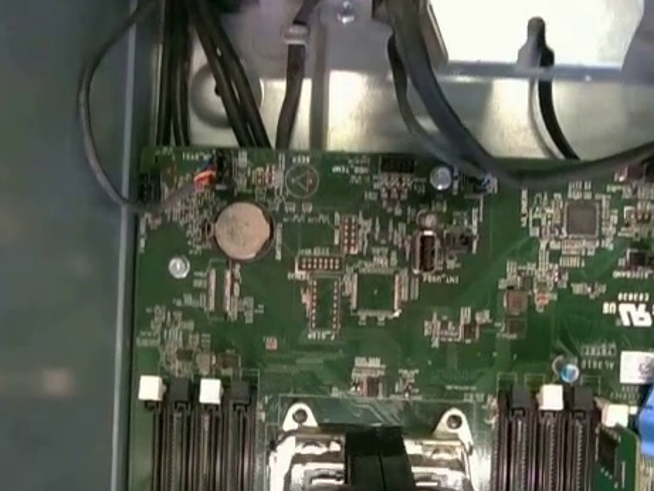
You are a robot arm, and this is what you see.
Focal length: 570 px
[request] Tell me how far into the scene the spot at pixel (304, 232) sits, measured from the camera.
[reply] 0.21 meters.
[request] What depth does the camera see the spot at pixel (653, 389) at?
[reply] 0.19 meters.
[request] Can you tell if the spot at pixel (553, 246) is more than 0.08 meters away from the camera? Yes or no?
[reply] Yes.
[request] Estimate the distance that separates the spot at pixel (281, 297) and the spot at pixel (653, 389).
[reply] 0.14 meters.
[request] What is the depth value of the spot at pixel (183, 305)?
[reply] 0.21 meters.
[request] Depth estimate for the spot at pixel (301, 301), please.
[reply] 0.21 meters.
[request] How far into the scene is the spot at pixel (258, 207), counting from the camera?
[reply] 0.20 meters.
